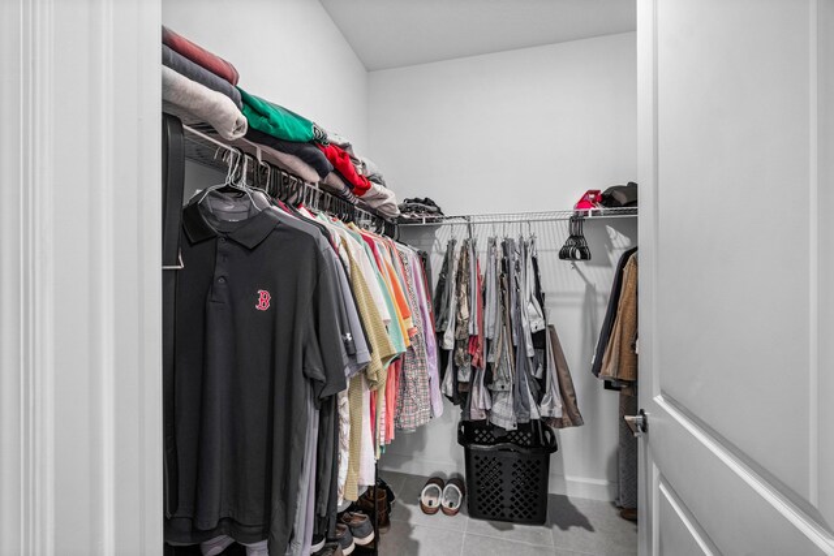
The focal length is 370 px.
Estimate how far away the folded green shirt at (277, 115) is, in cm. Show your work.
Opposite edges: (241, 103), (327, 141)
Physical span ≈ 27.1 cm
Apparent span = √((327 - 241)² + (141 - 103)²) = 94 px
Depth = focal length × physical span / apparent span = 370 × 27.1 / 94 = 106.7 cm
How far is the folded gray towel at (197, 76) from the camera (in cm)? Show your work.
Opposite edges: (161, 53), (241, 99)
Physical span ≈ 20.4 cm
Apparent span = √((241 - 161)² + (99 - 53)²) = 92 px
Depth = focal length × physical span / apparent span = 370 × 20.4 / 92 = 82.0 cm
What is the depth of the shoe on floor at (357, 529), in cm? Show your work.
Opposite edges: (346, 512), (366, 545)
Physical span ≈ 16.9 cm
Apparent span = √((366 - 346)² + (545 - 512)²) = 39 px
Depth = focal length × physical span / apparent span = 370 × 16.9 / 39 = 160.3 cm
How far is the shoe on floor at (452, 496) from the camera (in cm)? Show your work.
Opposite edges: (455, 477), (450, 516)
Physical span ≈ 22.2 cm
Apparent span = √((455 - 450)² + (516 - 477)²) = 39 px
Depth = focal length × physical span / apparent span = 370 × 22.2 / 39 = 210.6 cm
